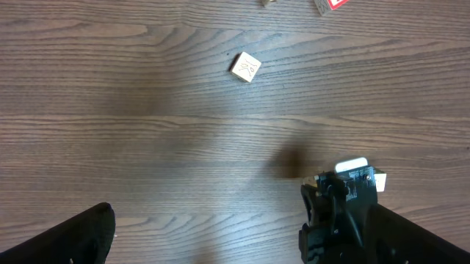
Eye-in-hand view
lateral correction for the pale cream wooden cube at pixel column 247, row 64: right by 15 millimeters
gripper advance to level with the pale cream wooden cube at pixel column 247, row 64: 251 millimeters
